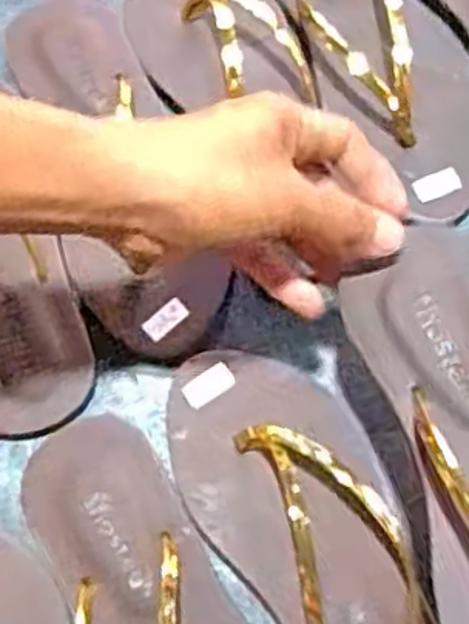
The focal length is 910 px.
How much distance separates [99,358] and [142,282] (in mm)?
46

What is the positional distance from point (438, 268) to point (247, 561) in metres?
0.171

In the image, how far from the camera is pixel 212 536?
458 mm

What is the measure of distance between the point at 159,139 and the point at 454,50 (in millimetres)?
253

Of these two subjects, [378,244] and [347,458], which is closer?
[378,244]

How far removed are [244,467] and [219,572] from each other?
0.050 meters

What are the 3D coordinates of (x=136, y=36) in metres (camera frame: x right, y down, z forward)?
(-0.061, -0.171, 0.546)

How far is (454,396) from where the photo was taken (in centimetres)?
40.0

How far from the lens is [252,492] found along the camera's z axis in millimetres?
470

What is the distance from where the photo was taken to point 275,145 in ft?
1.210

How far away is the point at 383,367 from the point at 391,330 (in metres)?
0.017

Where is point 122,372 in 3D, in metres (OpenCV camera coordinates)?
(-0.059, 0.031, 0.489)

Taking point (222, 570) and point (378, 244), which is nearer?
point (378, 244)

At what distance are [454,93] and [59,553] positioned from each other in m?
0.332

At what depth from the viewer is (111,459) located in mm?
471

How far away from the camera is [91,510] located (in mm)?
464

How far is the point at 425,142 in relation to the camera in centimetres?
51.6

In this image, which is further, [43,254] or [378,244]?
[43,254]

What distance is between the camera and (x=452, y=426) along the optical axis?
1.299 feet

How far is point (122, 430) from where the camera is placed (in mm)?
475

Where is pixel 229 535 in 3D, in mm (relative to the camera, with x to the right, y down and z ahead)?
(-3, 107, 458)
